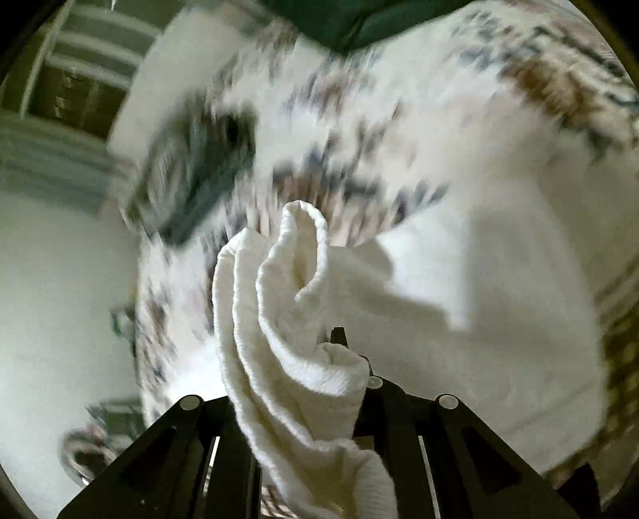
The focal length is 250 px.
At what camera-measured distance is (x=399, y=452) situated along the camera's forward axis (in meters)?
0.05

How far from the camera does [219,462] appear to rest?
0.04 metres

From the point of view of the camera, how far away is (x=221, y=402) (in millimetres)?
72

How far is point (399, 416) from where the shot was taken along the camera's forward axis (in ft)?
0.20

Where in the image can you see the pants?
(288, 311)

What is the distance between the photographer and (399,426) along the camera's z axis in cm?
5.6

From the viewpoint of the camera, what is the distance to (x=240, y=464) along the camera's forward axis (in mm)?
45

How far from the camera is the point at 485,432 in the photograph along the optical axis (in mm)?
48
